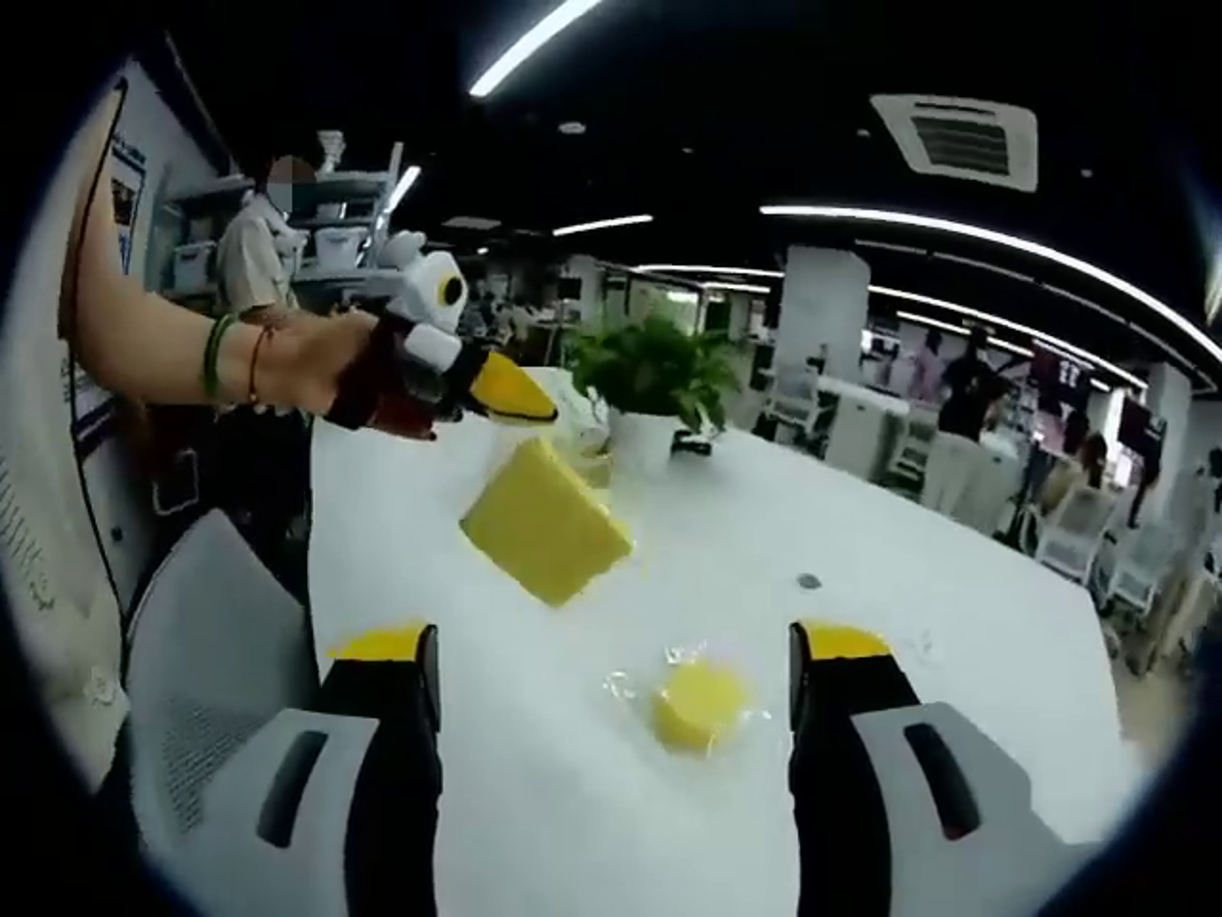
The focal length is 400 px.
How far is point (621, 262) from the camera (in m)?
5.604
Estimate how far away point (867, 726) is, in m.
0.051
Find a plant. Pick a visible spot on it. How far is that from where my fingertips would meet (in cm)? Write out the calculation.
Where the fingertips would meet: at (647, 616), depth ≈ 12.8 cm
Plant: at (652, 367), depth ≈ 74.2 cm
Ahead = object depth - fingertip depth = 74.2 - 12.8 = 61.4 cm
Right of the fingertips ≈ 6.1 cm
Down from the fingertips ≈ -21.3 cm
Distance = √(ahead² + right² + down²) = √(61.4² + 6.1² + (-21.3)²) = 65.3 cm
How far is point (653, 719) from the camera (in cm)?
30.3
